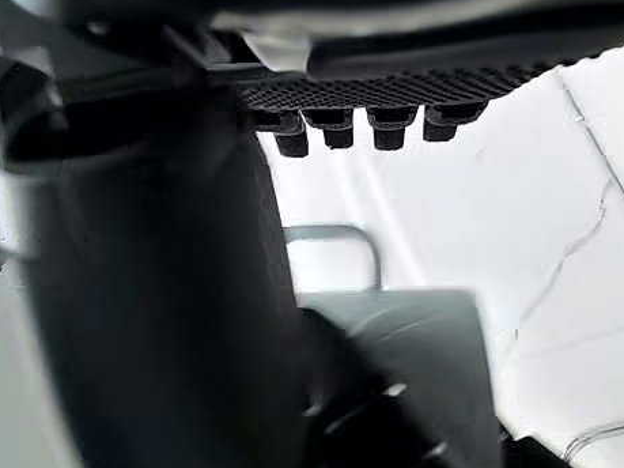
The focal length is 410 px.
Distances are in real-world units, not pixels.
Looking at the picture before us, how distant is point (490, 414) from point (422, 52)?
0.08 meters

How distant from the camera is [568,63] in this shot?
6.6cm

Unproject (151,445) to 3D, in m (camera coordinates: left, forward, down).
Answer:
(0.020, 0.053, 0.026)

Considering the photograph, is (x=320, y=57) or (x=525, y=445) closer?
(x=320, y=57)

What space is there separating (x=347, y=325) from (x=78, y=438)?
0.196 feet

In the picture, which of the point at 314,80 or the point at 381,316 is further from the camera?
the point at 381,316

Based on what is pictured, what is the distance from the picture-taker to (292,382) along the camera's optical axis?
0.06 meters

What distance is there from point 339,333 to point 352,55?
60 millimetres

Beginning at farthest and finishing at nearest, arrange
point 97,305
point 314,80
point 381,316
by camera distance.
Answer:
point 381,316 > point 314,80 > point 97,305

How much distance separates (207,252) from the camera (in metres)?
0.06

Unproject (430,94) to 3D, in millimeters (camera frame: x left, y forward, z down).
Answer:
(-25, 85, -30)

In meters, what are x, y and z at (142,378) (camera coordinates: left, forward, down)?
(0.020, 0.052, 0.018)

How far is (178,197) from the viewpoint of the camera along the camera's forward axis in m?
0.05

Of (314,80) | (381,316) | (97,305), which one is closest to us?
(97,305)

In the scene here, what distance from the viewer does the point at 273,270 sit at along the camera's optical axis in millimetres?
63

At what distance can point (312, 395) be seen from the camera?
0.08 meters

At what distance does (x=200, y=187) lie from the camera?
0.05m

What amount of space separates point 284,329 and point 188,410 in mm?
16

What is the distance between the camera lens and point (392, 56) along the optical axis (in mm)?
60

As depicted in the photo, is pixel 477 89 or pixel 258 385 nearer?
pixel 258 385

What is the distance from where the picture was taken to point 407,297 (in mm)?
116

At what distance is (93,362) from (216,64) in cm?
4.2

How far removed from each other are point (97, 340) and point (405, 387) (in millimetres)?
64
